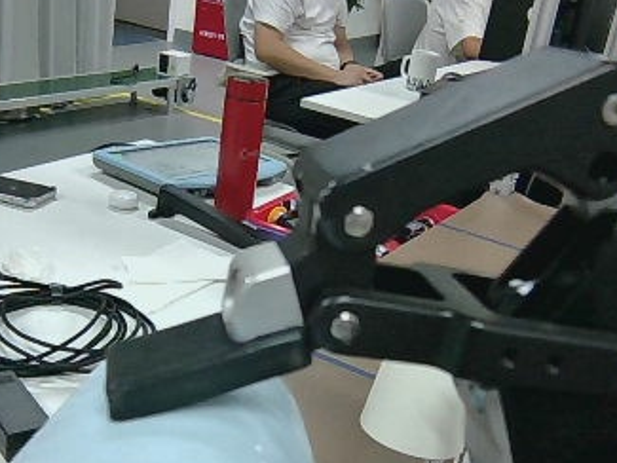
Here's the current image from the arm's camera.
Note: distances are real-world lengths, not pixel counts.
The distance from the spot at pixel (x=511, y=420) to the spot at pixel (x=131, y=173) is 131 centimeters.
The z-distance from the camera to the spot at pixel (x=272, y=236) is 127 centimeters.
The direct distance between the spot at pixel (x=319, y=253) and the spot at pixel (x=4, y=209) works out to 123 centimeters.
The z-distance from the camera to the spot at pixel (x=319, y=253) is 16 centimeters.
